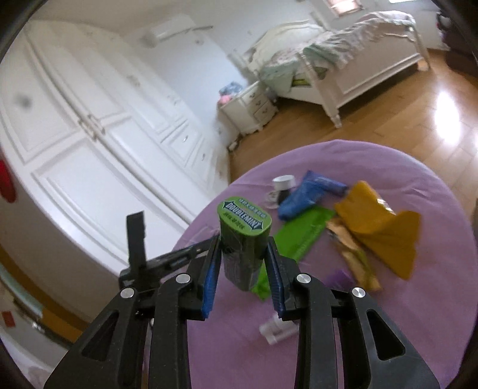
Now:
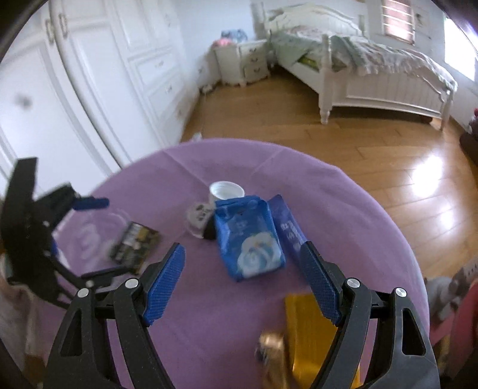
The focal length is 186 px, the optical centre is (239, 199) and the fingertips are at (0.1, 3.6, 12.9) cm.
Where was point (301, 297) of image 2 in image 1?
[341, 201]
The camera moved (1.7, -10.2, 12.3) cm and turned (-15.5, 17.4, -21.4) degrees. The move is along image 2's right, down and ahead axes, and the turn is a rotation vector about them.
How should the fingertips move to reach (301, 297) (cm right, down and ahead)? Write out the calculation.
Match in image 1: (341, 201)
Lens distortion: large, but it mostly cancels out here
Without the rotation = (341, 201) rotated by (15.5, -17.4, 21.4) degrees = (280, 177)
Disparity in y = 177 − 297 = -120 px
Pixels from centre = 177 − 199 = -22 px
Depth = (focal length × move down − pixels from centre × move ahead) / disparity = (186 × (-10.2) − (-22) × 12.3) / (-120) = (-1897.2 − (-270.6)) / (-120) = -1626.6 / (-120) = 13.6 cm
Right of the camera ≈ 5.3 cm
Down from the camera ≈ 8.4 cm
Offset = (right, down, depth) − fingertips = (5.3, 8.4, 13.6) − (0.1, 3.6, 12.9) = (5.2, 4.8, 0.7) cm
Between the fingers? no
